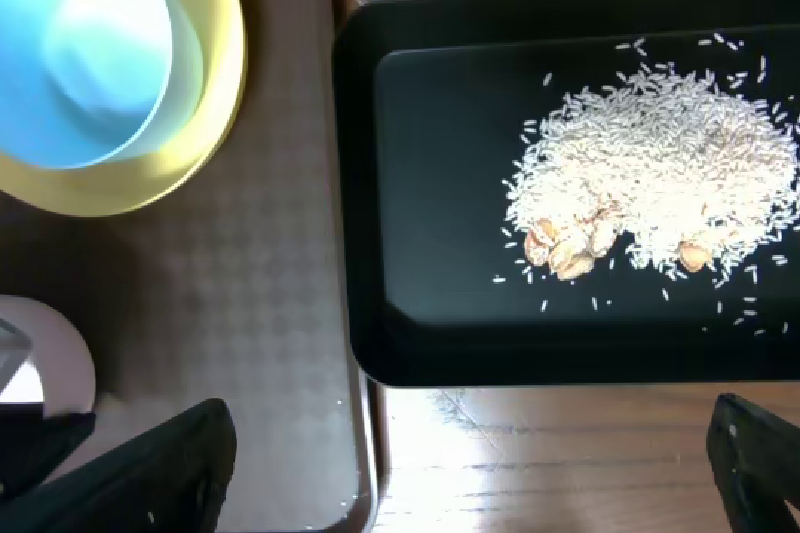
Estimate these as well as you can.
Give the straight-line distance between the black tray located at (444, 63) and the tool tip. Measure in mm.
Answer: 221
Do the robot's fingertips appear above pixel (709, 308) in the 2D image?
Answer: no
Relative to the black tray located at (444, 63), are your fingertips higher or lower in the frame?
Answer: lower
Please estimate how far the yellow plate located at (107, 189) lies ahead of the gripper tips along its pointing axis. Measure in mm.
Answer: 191
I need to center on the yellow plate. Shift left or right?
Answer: left
